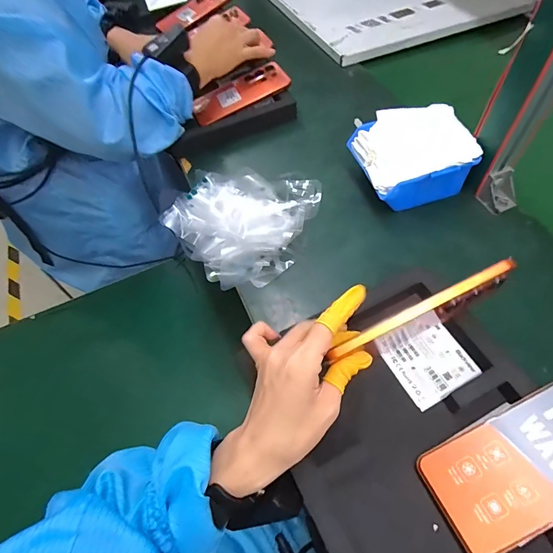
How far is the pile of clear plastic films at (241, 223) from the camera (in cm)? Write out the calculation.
Opposite edges: (162, 214), (315, 214)
Real size ≈ 21.2 cm
Size in pixels = 315 - 162 = 153 px
Focal length ≈ 370 px
Distance = focal length * real size / size in pixels = 370 * 21.2 / 153 = 51.3 cm
